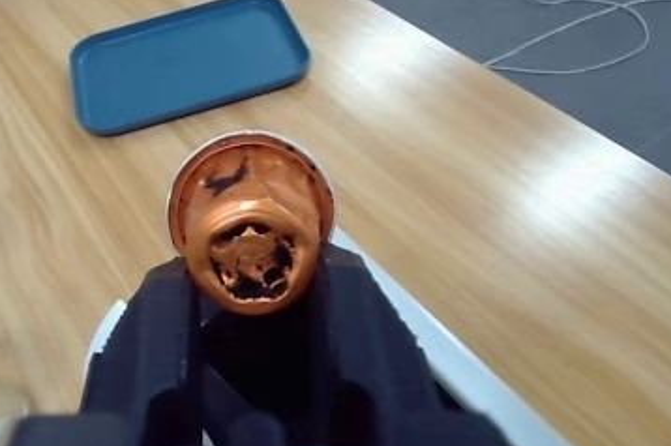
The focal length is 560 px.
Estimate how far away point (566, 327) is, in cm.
36.7
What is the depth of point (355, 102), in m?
0.525
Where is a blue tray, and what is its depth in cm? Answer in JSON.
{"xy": [225, 51], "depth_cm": 60.1}
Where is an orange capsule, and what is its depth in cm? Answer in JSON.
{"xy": [263, 235], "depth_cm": 10.3}
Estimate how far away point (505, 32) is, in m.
1.765
